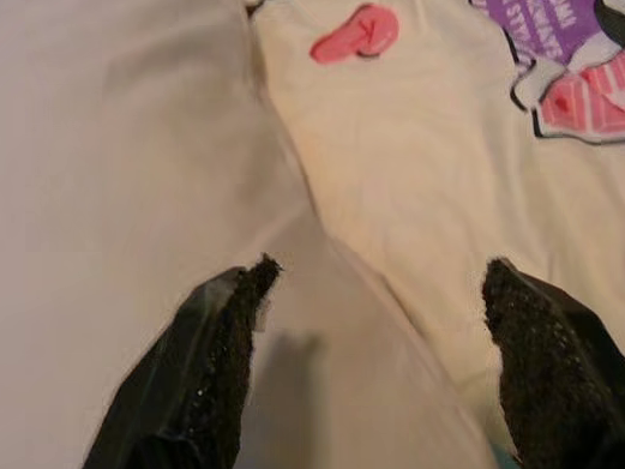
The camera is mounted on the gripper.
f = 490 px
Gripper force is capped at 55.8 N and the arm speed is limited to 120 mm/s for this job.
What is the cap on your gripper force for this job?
My gripper force is capped at 55.8 N.
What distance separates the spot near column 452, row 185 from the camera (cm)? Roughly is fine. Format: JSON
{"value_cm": 25}
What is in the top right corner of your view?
It is part of a cream cloth printed with a purple patch with lettering and a pink striped design.
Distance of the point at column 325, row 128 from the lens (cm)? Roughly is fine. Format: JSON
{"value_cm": 31}
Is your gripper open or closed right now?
It is open.
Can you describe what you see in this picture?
Two dark, rough-textured gripper fingers are held over pale fabric, with a plain whitish cloth on the left and a cream cloth with pink and purple cartoon-style prints on the right.
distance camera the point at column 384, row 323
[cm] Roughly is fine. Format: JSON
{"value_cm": 17}
